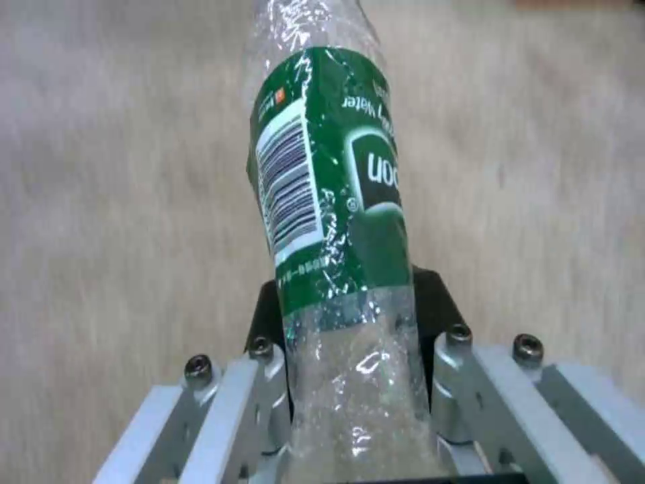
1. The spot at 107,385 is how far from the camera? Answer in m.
Somewhere near 0.198 m.
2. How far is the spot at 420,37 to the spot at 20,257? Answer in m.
About 0.472 m apart.
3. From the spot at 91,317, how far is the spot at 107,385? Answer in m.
0.039 m
